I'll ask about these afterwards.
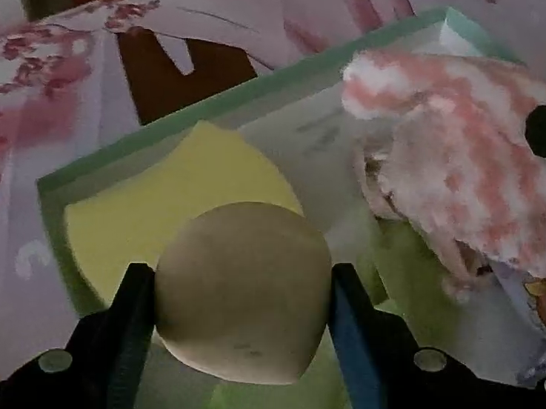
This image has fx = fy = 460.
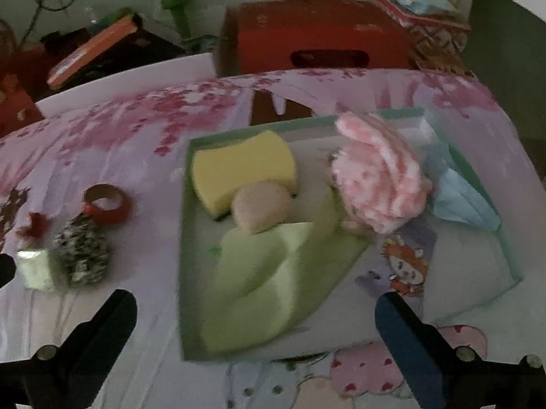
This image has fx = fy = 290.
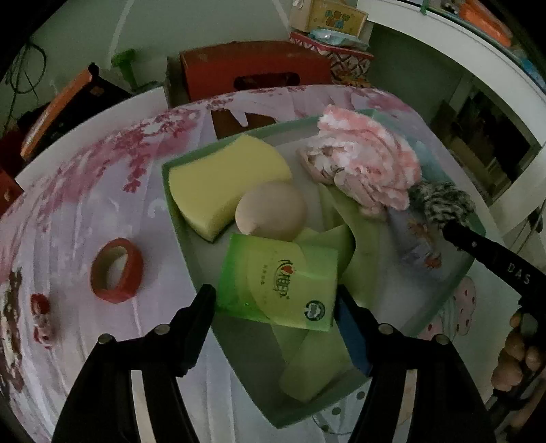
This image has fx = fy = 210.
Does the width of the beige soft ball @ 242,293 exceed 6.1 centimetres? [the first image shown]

nope

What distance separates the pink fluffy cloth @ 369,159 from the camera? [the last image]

Depth: 13.8 centimetres.

